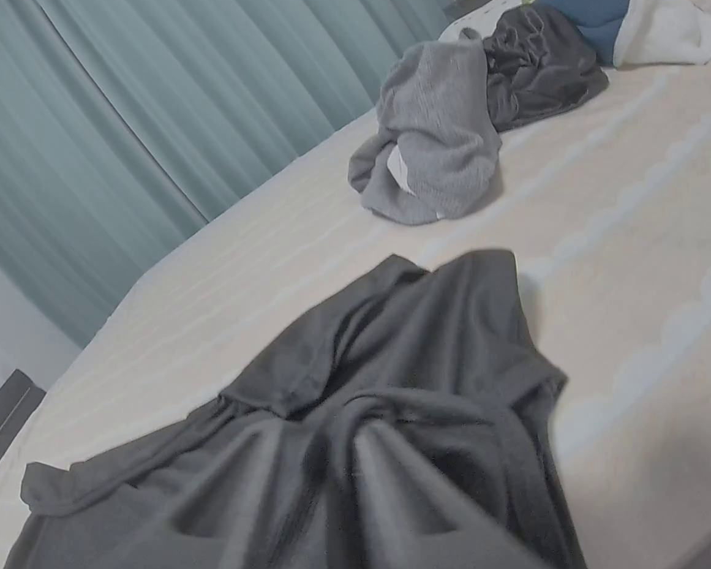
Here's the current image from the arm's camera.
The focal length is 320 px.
Out of the spot at column 82, row 165 and the spot at column 294, row 309, the one further from the camera is the spot at column 82, row 165.
The distance between the camera and the spot at column 550, row 184 comes out to 21cm.
The spot at column 294, row 309 and the spot at column 55, row 326 are 263cm apart.
